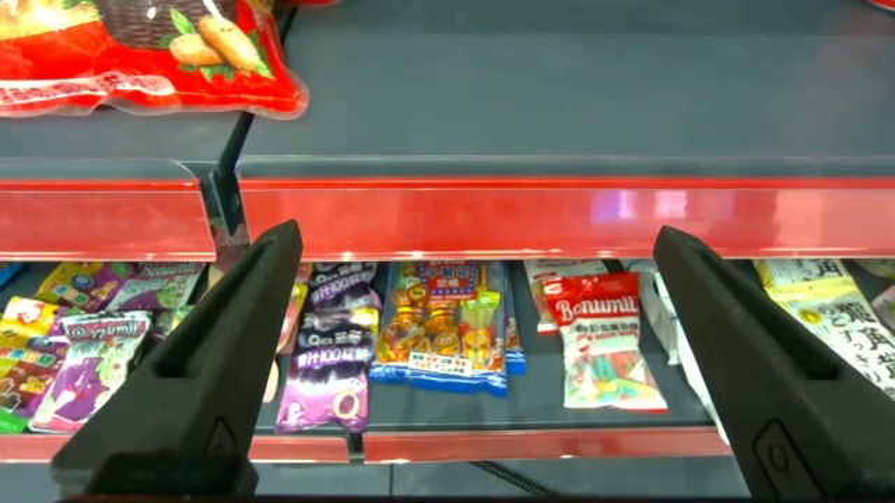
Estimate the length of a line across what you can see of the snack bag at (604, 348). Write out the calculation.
True size ≈ 16.7 cm
Opposite edges: (592, 275), (615, 406)
Size in pixels = sqrt((615 - 592)^2 + (406 - 275)^2) = 133 px
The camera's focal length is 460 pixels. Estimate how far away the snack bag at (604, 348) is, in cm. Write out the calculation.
Distance from the camera = focal length * true size / size in pixels = 460 * 16.7 / 133 = 57.8 cm
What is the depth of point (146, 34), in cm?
20.9
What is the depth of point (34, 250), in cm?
21.3
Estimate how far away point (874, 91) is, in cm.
24.4
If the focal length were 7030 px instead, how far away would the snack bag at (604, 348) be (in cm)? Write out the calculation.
Distance from the camera = focal length * true size / size in pixels = 7030 * 16.7 / 133 = 882.7 cm
